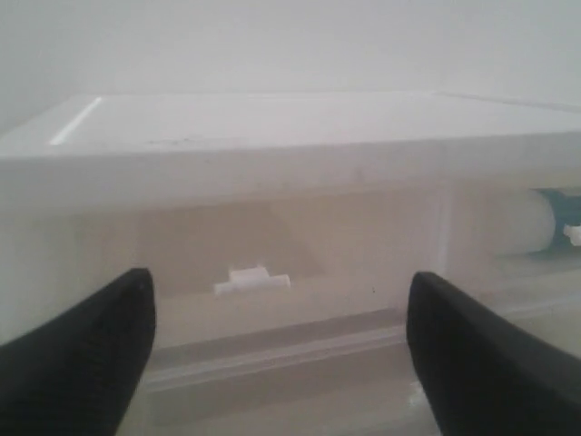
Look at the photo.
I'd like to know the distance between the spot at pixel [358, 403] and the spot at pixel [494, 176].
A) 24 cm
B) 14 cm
B)
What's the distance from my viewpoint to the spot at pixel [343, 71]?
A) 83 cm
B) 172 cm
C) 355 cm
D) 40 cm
D)
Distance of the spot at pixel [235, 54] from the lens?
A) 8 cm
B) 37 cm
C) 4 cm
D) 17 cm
B)
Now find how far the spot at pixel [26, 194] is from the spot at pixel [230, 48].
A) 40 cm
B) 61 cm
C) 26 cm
C)
